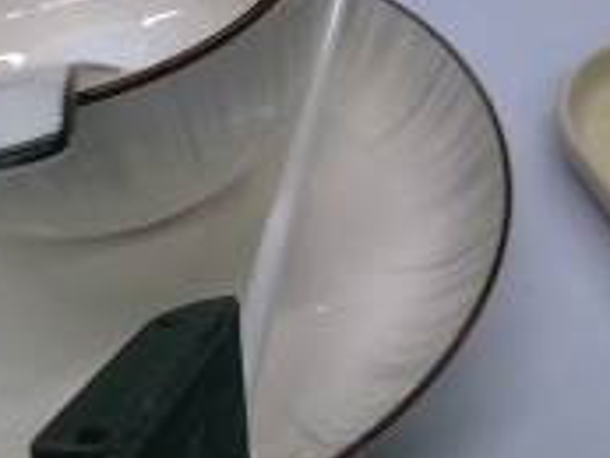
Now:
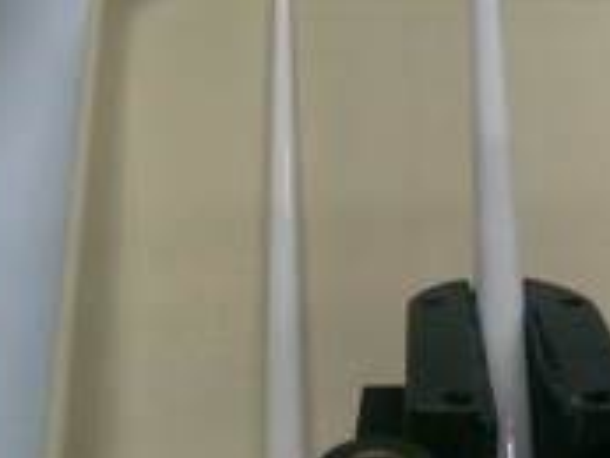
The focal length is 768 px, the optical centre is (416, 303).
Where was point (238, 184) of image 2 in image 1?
out of view
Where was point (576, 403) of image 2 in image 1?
on the gripper
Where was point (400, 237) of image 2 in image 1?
out of view
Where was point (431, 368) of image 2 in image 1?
on the gripper
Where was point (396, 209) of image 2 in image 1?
out of view
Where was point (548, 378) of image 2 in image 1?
on the gripper
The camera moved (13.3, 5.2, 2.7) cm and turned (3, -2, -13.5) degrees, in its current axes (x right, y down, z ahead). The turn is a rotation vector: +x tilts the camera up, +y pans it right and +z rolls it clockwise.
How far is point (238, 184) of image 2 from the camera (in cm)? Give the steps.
Match in image 1: out of view, so can't triangulate
Estimated depth: about 16.4 cm
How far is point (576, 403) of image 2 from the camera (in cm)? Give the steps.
Match in image 1: it moves with the camera, so can't triangulate
Estimated depth: about 7.7 cm
